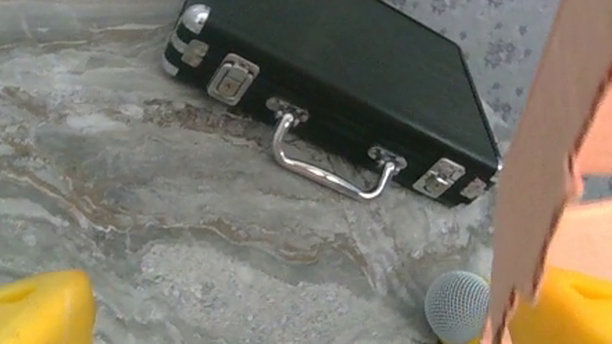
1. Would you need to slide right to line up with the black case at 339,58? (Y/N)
Y
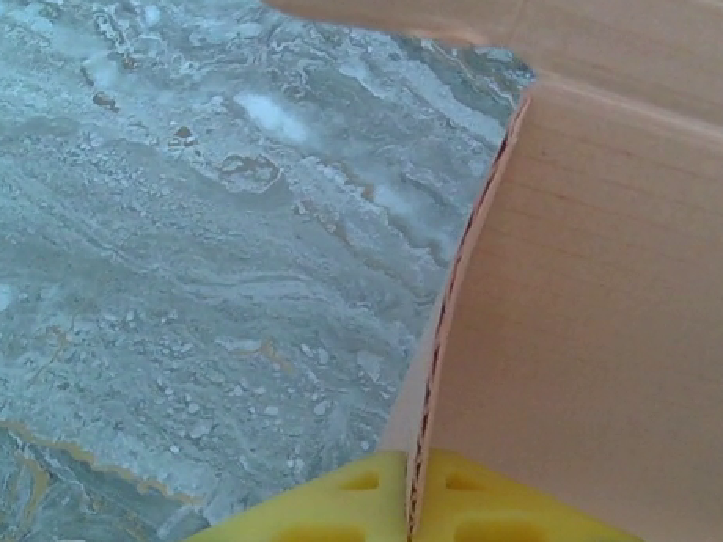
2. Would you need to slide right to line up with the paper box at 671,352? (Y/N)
Y
